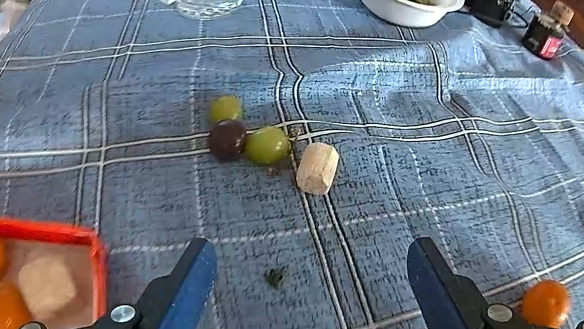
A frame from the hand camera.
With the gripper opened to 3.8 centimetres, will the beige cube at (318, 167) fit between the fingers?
Yes

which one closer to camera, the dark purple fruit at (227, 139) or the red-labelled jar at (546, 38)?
The nearer one is the dark purple fruit.

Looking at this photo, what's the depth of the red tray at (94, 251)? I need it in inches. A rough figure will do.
It's roughly 6 inches from the lens.

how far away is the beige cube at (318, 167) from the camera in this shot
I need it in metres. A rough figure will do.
I'd say 0.22 metres.

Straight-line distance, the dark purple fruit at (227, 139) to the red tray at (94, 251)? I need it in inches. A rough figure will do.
Around 4 inches.

